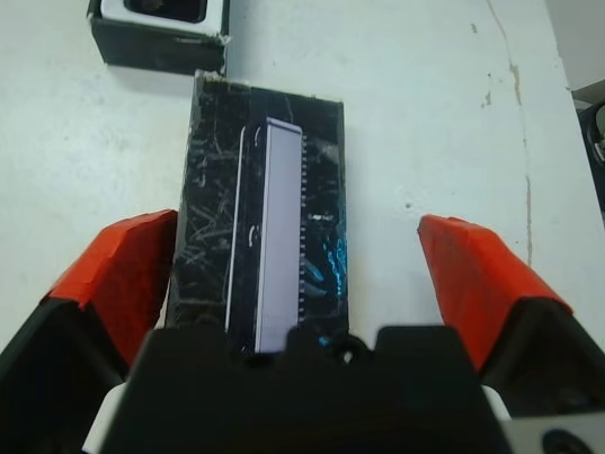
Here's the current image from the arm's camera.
### The spot at column 364, row 251 or the lid at column 265, row 239: which one is nearer the camera?
lid at column 265, row 239

### Is the spot at column 228, row 190 or is the spot at column 412, row 38 the farther one from the camera?
spot at column 412, row 38

### Order the spot at column 0, row 220 and the spot at column 362, row 411 by distance to the camera: which is closest?
spot at column 362, row 411

### I'd like the distance from the camera to the spot at column 198, row 107. Report lengths in metres. Just the number.
0.117

